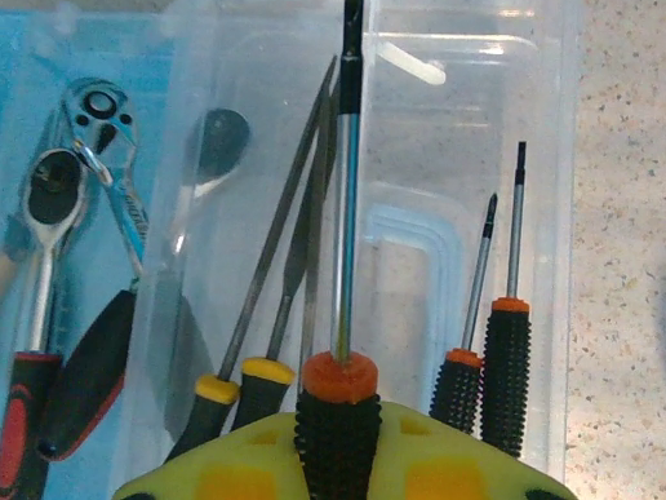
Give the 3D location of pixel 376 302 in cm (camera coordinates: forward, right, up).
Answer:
(27.1, 2.3, -2.8)

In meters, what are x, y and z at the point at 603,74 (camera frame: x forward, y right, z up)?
(0.279, 0.150, 0.097)

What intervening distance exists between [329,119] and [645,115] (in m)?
0.200

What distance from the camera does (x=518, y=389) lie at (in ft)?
0.478

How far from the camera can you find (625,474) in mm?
246

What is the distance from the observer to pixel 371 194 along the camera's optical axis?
0.281 metres

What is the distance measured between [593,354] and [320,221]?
17.6cm

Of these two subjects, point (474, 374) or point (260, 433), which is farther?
point (474, 374)

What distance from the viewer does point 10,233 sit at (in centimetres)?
29.3

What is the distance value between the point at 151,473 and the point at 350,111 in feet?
0.200

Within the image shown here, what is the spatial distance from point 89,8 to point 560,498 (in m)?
0.367

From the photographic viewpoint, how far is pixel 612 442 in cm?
24.9

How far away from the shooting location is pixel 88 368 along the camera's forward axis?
0.621 ft

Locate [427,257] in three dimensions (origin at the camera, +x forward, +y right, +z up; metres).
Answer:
(0.272, 0.051, -0.004)

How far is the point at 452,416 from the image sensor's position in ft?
0.477

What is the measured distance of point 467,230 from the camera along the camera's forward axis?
272 mm

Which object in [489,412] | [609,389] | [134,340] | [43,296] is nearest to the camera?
[489,412]

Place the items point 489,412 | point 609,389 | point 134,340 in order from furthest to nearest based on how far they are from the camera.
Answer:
1. point 609,389
2. point 134,340
3. point 489,412

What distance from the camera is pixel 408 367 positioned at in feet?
0.868

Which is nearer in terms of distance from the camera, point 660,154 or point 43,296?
point 43,296

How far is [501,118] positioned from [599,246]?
8.6 centimetres

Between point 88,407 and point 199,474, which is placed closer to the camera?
point 199,474

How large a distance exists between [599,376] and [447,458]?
0.725 feet
